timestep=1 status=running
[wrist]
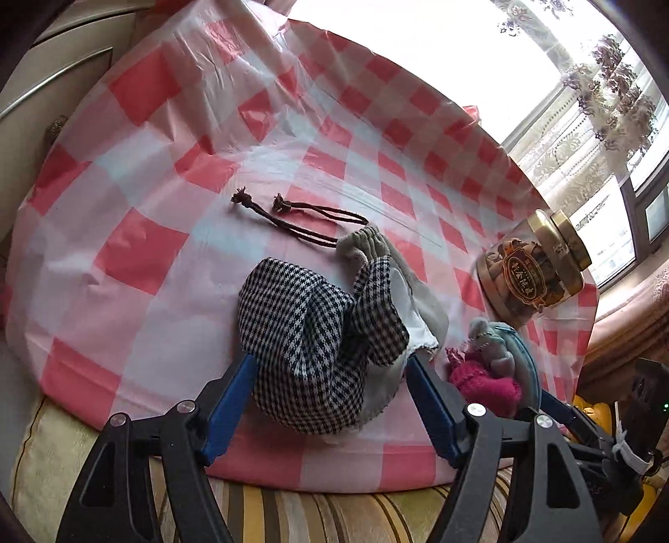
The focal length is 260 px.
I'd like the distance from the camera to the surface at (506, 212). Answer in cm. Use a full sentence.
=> From where the picture was taken, the surface at (506, 212) is about 51.6 centimetres away.
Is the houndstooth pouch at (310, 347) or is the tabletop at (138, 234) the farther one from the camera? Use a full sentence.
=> Of the houndstooth pouch at (310, 347) and the tabletop at (138, 234), the more remote from the camera is the tabletop.
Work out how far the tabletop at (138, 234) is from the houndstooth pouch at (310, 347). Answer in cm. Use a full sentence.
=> The tabletop at (138, 234) and the houndstooth pouch at (310, 347) sit about 14.6 centimetres from each other.
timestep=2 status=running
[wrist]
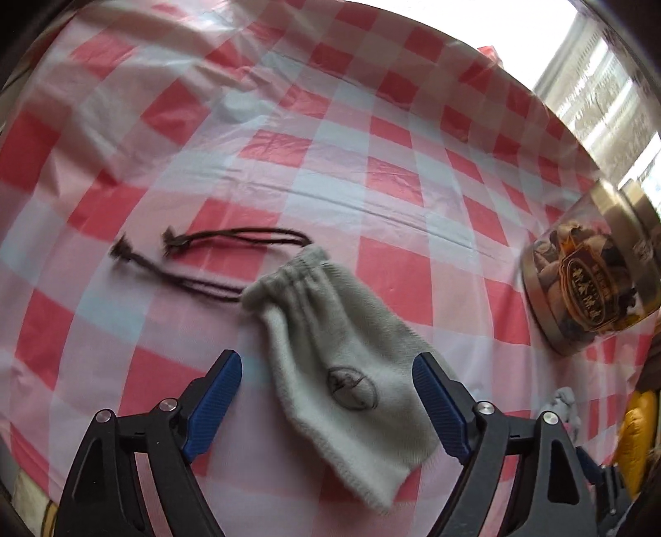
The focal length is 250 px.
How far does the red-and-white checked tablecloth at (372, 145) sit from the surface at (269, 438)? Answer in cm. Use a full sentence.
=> The 3D distance between the surface at (269, 438) and the red-and-white checked tablecloth at (372, 145) comes to 27.3 centimetres.
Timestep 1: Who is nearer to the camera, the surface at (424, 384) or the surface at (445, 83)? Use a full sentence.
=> Comparing the surface at (424, 384) and the surface at (445, 83), the smaller distance from the camera belongs to the surface at (424, 384).
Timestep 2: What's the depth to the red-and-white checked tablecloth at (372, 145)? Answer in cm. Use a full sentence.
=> The red-and-white checked tablecloth at (372, 145) has a depth from the camera of 24.0 centimetres.
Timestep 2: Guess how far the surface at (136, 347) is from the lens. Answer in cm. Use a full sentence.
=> The camera sees the surface at (136, 347) at a depth of 10.7 centimetres.
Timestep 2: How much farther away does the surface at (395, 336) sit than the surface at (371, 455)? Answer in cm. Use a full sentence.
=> Seen from the camera, the surface at (395, 336) lies further off than the surface at (371, 455) by about 2.9 centimetres.
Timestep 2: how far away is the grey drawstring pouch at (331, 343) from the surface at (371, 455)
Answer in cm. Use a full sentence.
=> The grey drawstring pouch at (331, 343) lies at a distance from the surface at (371, 455) of about 6.0 centimetres.
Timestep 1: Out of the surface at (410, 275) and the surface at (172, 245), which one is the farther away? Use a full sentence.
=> Ranking the surface at (410, 275) and the surface at (172, 245) by depth, the farther comes out as the surface at (410, 275).
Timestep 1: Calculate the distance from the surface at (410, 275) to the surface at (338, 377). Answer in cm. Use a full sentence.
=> As the crow flies, the surface at (410, 275) to the surface at (338, 377) is 15.6 centimetres.
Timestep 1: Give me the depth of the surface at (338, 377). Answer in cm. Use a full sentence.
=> The distance from the camera to the surface at (338, 377) comes out to 11.0 centimetres.
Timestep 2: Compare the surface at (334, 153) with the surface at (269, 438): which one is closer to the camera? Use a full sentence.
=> Weighing the surface at (334, 153) against the surface at (269, 438) for camera distance, the nearer is the surface at (269, 438).
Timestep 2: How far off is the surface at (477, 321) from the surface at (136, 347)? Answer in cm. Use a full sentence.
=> The direct distance between the surface at (136, 347) and the surface at (477, 321) works out to 22.2 centimetres.
